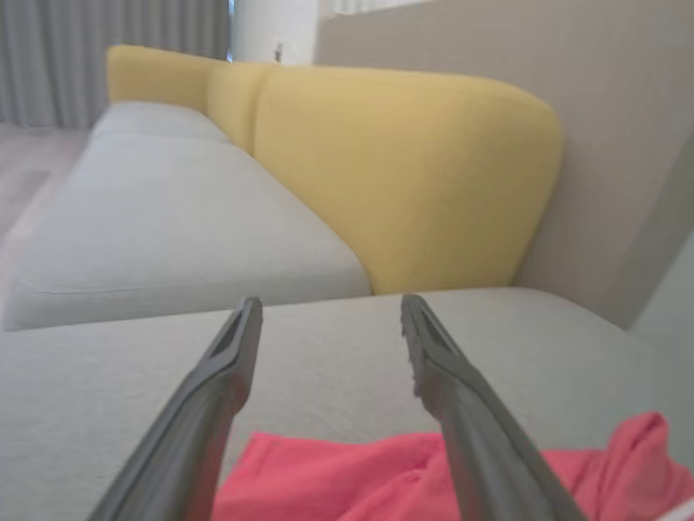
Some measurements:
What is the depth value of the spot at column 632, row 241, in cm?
~63.0 centimeters.
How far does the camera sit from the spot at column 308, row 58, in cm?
~173.3 centimeters.
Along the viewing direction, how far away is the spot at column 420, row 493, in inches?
~7.5 inches.
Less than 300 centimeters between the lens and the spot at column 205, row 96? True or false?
True.
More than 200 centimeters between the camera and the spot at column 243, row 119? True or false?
False.
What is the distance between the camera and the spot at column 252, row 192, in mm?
~838 millimeters.
